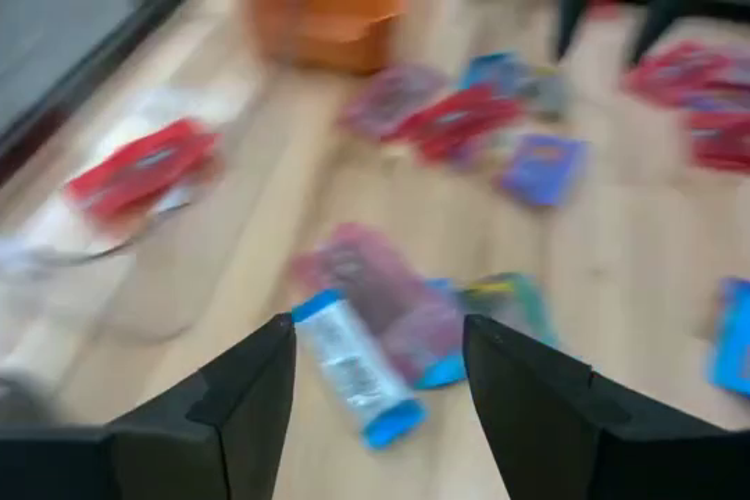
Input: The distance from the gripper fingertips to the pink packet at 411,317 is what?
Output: Looks like 170 millimetres.
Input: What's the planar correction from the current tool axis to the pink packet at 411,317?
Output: The gripper should go 33 millimetres to the right and 75 millimetres down.
